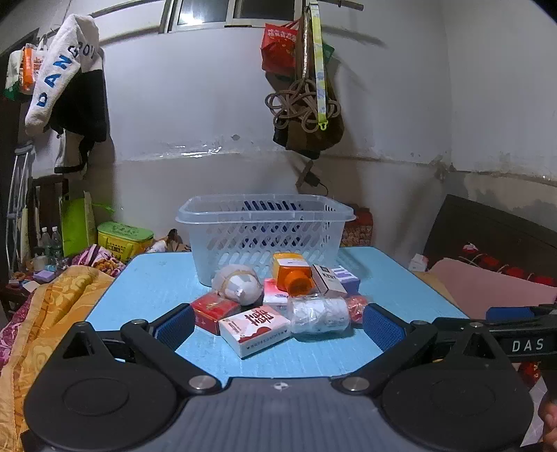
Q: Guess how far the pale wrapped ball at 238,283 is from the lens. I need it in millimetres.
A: About 325 millimetres.
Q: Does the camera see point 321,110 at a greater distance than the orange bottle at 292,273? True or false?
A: True
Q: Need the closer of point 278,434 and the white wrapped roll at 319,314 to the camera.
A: Looks like point 278,434.
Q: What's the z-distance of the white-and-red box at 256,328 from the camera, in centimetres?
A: About 27.2 centimetres from the camera.
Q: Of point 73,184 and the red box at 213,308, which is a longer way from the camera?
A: Point 73,184, it's more distant.
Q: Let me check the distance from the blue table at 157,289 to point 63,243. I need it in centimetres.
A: 90.8 centimetres or so.
